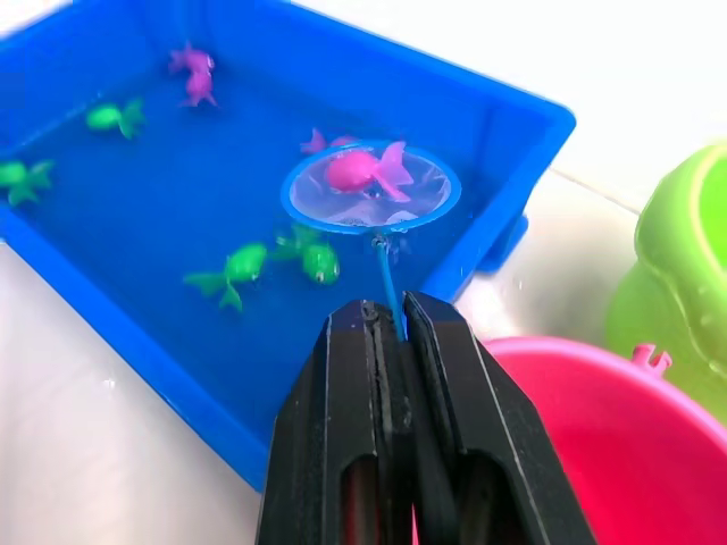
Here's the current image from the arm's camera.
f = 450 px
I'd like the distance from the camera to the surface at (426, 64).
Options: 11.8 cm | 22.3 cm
22.3 cm

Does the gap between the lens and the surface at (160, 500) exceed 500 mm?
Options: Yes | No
No

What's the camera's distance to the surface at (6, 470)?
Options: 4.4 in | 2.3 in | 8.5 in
8.5 in

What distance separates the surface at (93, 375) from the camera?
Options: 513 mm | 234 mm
234 mm

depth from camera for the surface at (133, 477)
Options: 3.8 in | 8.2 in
8.2 in

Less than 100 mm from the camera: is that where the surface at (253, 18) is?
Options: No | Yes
No

